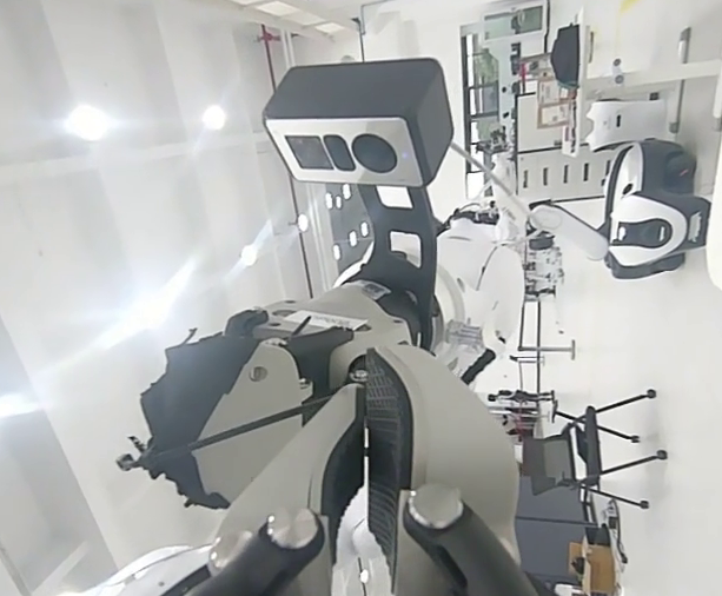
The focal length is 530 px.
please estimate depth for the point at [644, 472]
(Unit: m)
3.21
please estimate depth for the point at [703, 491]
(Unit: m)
2.31
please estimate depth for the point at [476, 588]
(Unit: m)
0.07
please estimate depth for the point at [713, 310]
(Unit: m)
2.36
